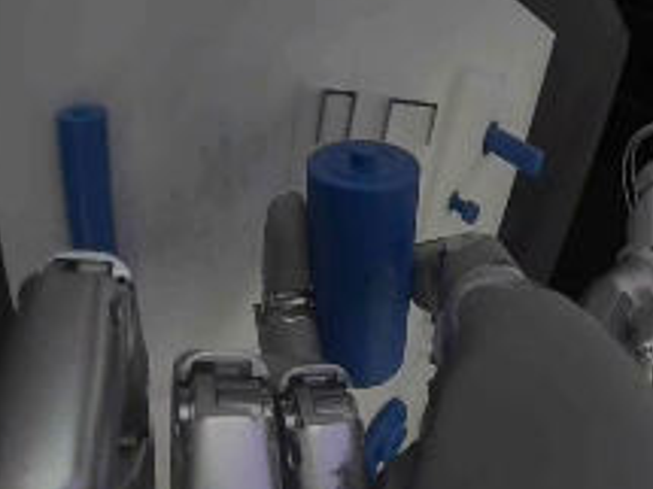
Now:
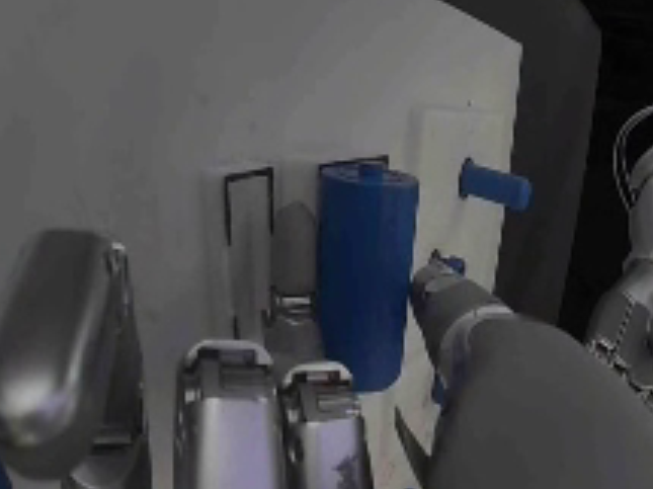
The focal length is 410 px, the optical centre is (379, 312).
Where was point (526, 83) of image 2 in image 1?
[554, 67]
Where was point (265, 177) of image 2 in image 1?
[350, 98]
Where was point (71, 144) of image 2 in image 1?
[212, 36]
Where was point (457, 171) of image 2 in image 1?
[483, 130]
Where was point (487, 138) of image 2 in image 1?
[512, 108]
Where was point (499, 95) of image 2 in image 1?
[528, 73]
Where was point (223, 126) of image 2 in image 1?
[320, 50]
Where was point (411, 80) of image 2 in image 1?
[460, 46]
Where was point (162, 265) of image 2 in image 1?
[259, 149]
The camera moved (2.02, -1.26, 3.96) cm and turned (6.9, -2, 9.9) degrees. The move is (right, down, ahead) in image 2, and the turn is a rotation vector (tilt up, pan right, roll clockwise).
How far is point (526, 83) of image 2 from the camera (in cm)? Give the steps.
In image 1: (554, 67)
Lens distortion: too large to triangulate
Depth by eye: about 33.1 cm
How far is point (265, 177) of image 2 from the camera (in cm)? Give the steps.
In image 1: (350, 98)
Lens distortion: too large to triangulate
Depth by eye: about 13.0 cm
